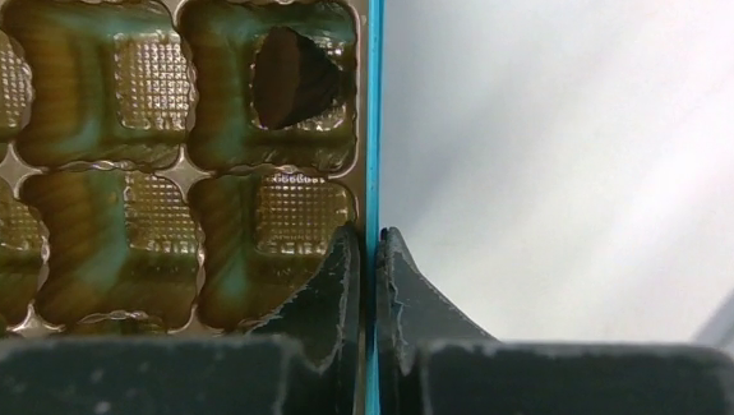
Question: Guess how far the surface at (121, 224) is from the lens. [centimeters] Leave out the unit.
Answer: 18.7

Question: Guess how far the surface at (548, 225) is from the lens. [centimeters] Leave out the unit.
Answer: 26.0

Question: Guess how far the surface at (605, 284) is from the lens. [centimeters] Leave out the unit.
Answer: 27.5

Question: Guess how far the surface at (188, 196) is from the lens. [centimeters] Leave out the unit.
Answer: 17.9

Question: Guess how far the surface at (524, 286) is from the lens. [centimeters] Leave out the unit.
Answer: 26.4

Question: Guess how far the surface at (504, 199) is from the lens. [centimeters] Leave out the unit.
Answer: 25.1

